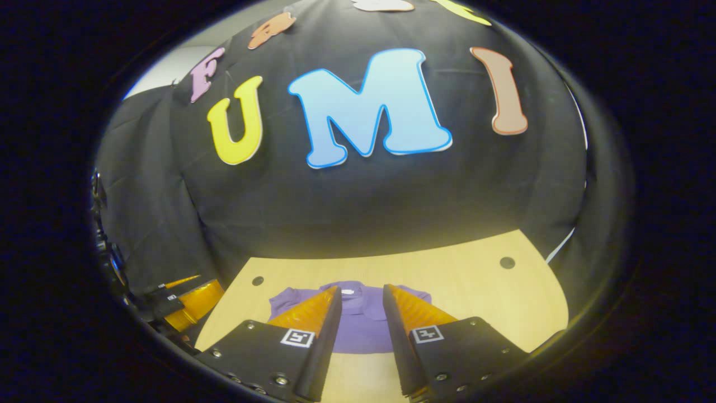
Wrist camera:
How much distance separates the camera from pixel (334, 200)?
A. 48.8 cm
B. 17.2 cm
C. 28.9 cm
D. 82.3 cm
A.
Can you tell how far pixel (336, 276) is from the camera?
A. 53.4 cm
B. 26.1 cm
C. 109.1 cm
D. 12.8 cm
A.
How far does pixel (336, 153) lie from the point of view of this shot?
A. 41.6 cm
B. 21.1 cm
A.
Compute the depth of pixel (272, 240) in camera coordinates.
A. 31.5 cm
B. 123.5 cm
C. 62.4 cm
C.
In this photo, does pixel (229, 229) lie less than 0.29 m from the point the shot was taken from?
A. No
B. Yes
A.
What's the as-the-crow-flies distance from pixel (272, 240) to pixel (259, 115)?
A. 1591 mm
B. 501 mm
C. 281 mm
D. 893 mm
B.
